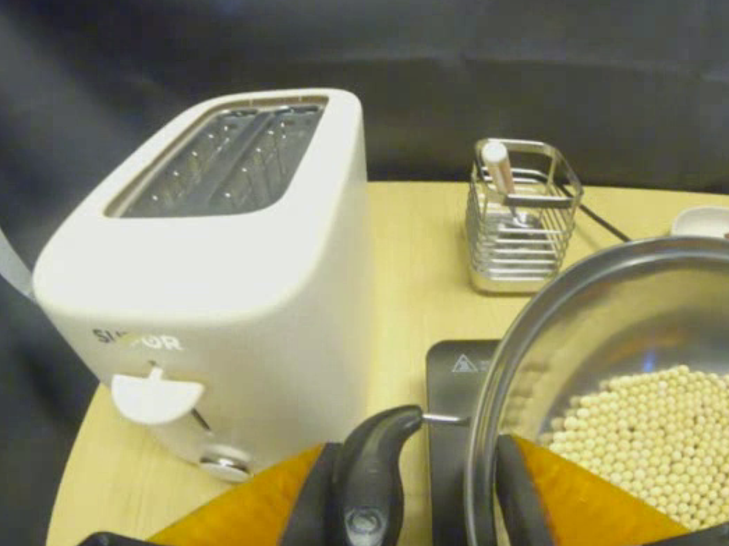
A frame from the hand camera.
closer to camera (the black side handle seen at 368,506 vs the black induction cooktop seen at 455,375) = black side handle
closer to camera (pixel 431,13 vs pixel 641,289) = pixel 641,289
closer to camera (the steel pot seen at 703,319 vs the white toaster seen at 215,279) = white toaster
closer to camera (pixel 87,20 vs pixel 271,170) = pixel 271,170
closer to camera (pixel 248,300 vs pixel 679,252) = pixel 248,300
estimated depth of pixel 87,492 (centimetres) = 22.8
